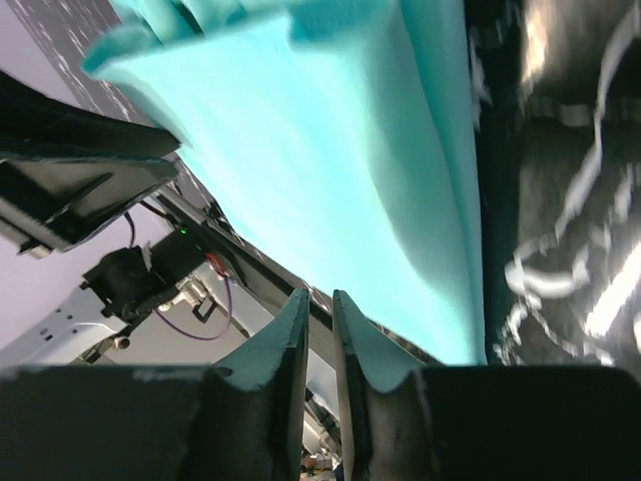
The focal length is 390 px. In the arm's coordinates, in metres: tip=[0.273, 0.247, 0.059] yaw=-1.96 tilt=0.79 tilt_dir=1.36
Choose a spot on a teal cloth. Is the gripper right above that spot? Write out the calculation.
Teal cloth: at (318, 115)
Going straight down, the gripper lands at: (385, 235)
Offset right in the image ≈ -0.033 m
Offset up in the image ≈ 0.046 m
Image right, in the arm's axes = (cos(yaw), sin(yaw)) = (cos(-1.96), sin(-1.96)) = (-0.379, -0.925)
Image up, in the arm's axes = (-sin(yaw), cos(yaw)) = (0.925, -0.379)
Move = offset right × image right + offset up × image up = -0.033 × (-0.379, -0.925) + 0.046 × (0.925, -0.379) = (0.055, 0.013) m
Goal = tip + move = (0.273, 0.247) + (0.055, 0.013) = (0.328, 0.260) m
Distance to move = √(0.055² + 0.013²) = 0.057 m
Lined up (within 0.02 m)? 0.057 ≥ 0.02, so no
